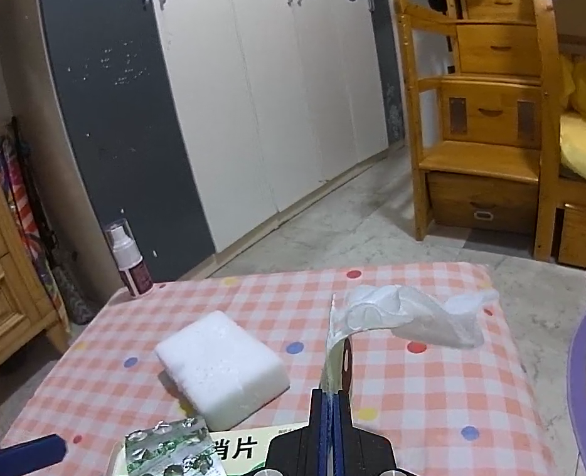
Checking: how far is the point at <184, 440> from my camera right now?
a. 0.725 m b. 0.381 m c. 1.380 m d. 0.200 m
d
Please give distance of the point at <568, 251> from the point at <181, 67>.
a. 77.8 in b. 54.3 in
b
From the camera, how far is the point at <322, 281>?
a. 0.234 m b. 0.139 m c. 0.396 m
c
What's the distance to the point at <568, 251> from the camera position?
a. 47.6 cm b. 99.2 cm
b
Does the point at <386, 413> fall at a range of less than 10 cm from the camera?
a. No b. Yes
a
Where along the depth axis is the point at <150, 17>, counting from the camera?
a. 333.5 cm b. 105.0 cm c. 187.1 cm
b
